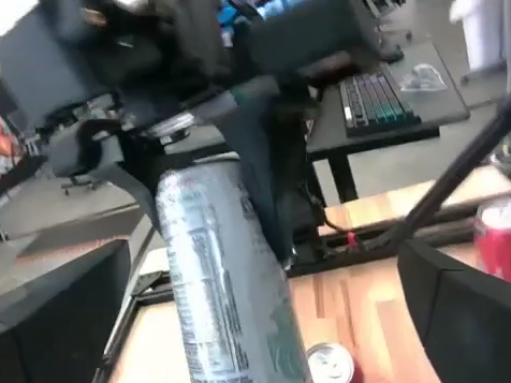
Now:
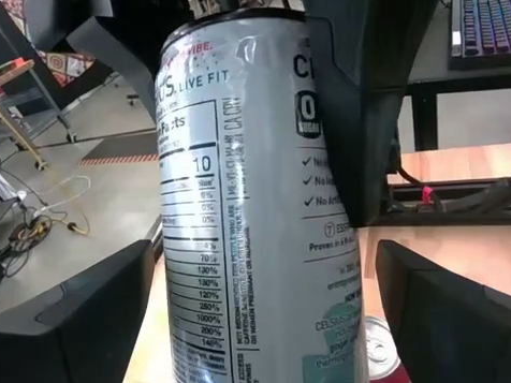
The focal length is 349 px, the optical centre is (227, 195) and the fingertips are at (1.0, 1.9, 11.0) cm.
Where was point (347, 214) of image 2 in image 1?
[276, 257]
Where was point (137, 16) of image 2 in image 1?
[137, 157]
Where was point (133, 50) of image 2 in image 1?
[138, 178]
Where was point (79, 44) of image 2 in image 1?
[95, 174]
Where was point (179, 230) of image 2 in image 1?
[185, 277]
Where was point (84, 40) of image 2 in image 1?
[101, 173]
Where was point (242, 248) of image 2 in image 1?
[224, 281]
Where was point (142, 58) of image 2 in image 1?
[143, 182]
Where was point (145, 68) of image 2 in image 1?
[145, 187]
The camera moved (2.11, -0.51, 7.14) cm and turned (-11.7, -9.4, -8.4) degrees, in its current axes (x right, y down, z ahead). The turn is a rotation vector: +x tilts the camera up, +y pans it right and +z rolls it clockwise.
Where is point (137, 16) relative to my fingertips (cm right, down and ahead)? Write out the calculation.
Match in image 1: (137, 157)
Lens distortion: small
Without the rotation = (137, 157) rotated by (11.7, 9.4, 8.4) degrees = (205, 75)
Parallax in x = 205 - 137 = 68 px
Pixels from centre = 205 - 227 = -22 px
Depth = (focal length × move right - pixels from centre × move ahead) / parallax = (349 × 2.11 - (-22) × 7.14) / 68 = (736.39 - (-157.08)) / 68 = 893.47 / 68 = 13.1 cm
Right of the camera = (x - centre x) × depth / focal length = (137 - 227) × 13.1 / 349 = -3.4 cm
Down from the camera = (y - centre y) × depth / focal length = (16 - 195) × 13.1 / 349 = -6.7 cm
From the fingertips = (right, down, depth) - fingertips = (-3.4, -6.7, 13.1) - (1.0, 1.9, 11.0) = (-4.4, -8.6, 2.1) cm
If I closed now, would that point be between the fingertips? no
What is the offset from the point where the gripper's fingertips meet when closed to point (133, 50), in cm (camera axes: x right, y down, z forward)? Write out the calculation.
Match in image 1: (138, 178)
Lens distortion: small
Without the rotation = (138, 178) rotated by (11.7, 9.4, 8.4) degrees = (204, 97)
Parallax in x = 204 - 133 = 71 px
Pixels from centre = 204 - 227 = -23 px
Depth = (focal length × move right - pixels from centre × move ahead) / parallax = (349 × 2.11 - (-23) × 7.14) / 71 = (736.39 - (-164.22)) / 71 = 900.61 / 71 = 12.7 cm
Right of the camera = (x - centre x) × depth / focal length = (133 - 227) × 12.7 / 349 = -3.4 cm
Down from the camera = (y - centre y) × depth / focal length = (50 - 195) × 12.7 / 349 = -5.3 cm
From the fingertips = (right, down, depth) - fingertips = (-3.4, -5.3, 12.7) - (1.0, 1.9, 11.0) = (-4.4, -7.2, 1.7) cm
If I closed now, would that point be between the fingertips? no
